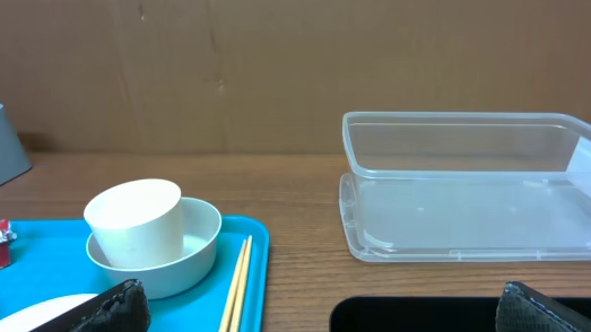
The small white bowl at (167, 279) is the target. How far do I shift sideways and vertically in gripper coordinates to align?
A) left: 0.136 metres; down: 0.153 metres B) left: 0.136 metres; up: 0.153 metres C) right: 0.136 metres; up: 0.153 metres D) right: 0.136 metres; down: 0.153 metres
A
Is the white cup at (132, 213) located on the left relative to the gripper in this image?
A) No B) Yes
B
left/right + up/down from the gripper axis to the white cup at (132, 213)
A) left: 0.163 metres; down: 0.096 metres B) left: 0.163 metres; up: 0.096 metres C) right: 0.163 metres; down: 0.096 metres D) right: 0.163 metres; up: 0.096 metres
A
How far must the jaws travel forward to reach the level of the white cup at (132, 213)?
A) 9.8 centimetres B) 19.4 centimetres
B
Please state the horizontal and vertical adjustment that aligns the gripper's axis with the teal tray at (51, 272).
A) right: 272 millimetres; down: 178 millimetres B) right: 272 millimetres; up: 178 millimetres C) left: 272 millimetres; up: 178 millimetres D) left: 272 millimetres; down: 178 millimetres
D
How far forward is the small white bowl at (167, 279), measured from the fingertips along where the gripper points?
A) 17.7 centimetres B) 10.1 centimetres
A
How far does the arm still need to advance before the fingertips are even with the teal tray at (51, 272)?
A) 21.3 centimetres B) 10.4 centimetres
A
